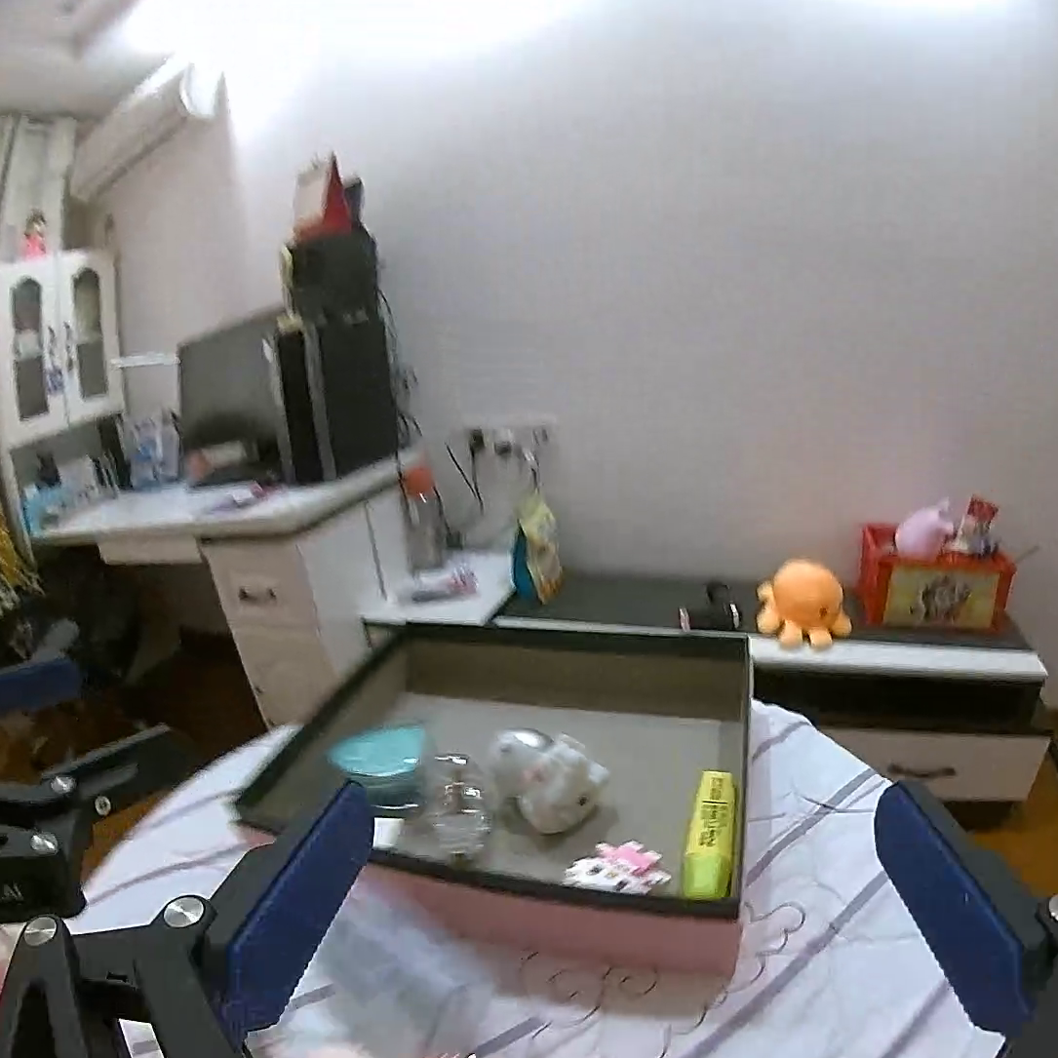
what is distance between the yellow highlighter at (710, 837) and the orange plush at (803, 599)

0.885 m

For my lab report, what is the width of the orange plush at (803, 599)?

0.160 m

what depth is the yellow highlighter at (710, 837) at

0.309 m

